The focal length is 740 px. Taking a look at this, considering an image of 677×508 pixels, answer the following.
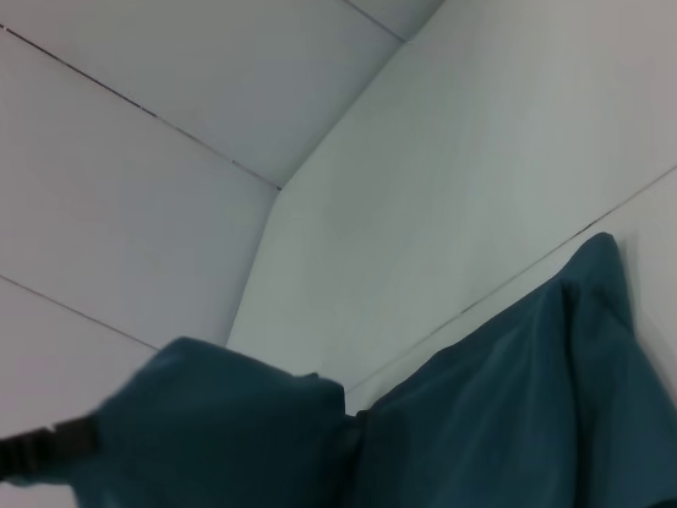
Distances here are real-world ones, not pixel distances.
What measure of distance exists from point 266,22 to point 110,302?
1.537 feet

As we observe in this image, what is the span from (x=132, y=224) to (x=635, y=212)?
0.89m

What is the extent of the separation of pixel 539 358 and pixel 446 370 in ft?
0.40

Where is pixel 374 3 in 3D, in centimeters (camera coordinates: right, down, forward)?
(4.9, -34.6, 103.1)

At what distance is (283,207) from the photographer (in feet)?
4.18

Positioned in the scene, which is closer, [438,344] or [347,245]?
[438,344]

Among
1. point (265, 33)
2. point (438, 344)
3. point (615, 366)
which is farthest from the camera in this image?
point (265, 33)

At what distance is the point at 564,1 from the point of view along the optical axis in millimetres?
652

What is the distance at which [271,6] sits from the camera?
41.96 inches

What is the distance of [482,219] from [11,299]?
712 millimetres

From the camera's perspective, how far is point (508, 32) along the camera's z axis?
0.73 metres

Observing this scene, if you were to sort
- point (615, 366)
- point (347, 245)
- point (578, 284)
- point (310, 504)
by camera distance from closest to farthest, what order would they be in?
point (615, 366), point (578, 284), point (310, 504), point (347, 245)

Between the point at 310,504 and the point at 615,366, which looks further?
the point at 310,504

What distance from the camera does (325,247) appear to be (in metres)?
0.93

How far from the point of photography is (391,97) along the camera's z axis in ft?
3.30

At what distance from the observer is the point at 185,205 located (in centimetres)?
123.9

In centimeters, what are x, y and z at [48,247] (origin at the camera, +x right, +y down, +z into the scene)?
(-41.8, -0.9, 107.7)

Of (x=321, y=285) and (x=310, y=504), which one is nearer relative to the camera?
(x=310, y=504)

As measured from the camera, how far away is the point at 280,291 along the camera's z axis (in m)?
1.02

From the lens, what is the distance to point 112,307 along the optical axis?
42.84 inches

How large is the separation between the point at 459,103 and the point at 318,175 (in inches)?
16.97

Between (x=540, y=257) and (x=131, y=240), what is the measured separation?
809 millimetres

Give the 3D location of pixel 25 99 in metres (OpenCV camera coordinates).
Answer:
(-0.485, -0.239, 1.161)
